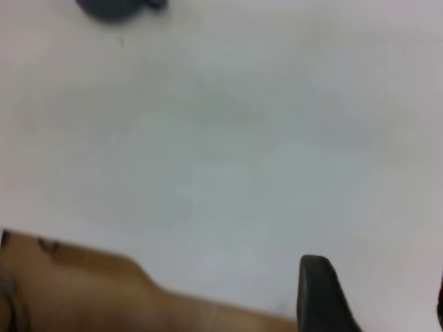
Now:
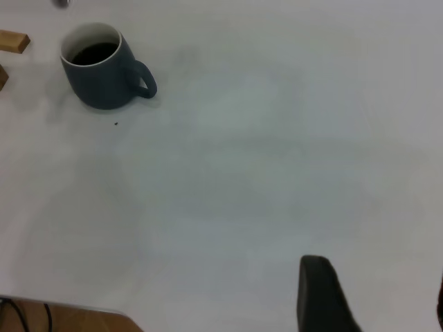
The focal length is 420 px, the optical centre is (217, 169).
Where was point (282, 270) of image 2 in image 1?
[298, 225]
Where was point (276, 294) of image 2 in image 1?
[290, 249]
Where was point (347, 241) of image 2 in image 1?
[372, 199]
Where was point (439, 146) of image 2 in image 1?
out of view
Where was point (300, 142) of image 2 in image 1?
[333, 82]
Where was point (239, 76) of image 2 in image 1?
out of view
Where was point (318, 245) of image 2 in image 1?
[339, 202]
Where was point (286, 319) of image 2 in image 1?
[297, 275]
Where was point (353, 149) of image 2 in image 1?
[393, 94]
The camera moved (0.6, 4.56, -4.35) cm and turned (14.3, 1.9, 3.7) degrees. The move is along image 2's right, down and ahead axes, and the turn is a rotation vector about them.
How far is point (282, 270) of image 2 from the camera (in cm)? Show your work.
Same point in image 1: (298, 225)
Lens distortion: small
With the camera's turn undone = (298, 225) rotated by (-14.3, -1.9, -3.7) degrees = (296, 332)
Parallax in y = 332 - 270 = 62 px
Pixels from centre = 332 - 169 = 163 px
Depth = (focal length * move down - pixels from centre * move ahead) / parallax = (420 * 4.56 - 163 * (-4.35)) / 62 = (1915.2 - (-709.05)) / 62 = 2624.25 / 62 = 42.3 cm
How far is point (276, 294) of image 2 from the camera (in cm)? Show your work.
Same point in image 1: (290, 249)
Lens distortion: small
With the camera's turn undone = (290, 249) rotated by (-14.3, -1.9, -3.7) degrees = (290, 360)
Parallax in y = 360 - 294 = 66 px
Pixels from centre = 360 - 169 = 191 px
Depth = (focal length * move down - pixels from centre * move ahead) / parallax = (420 * 4.56 - 191 * (-4.35)) / 66 = (1915.2 - (-830.85)) / 66 = 2746.05 / 66 = 41.6 cm
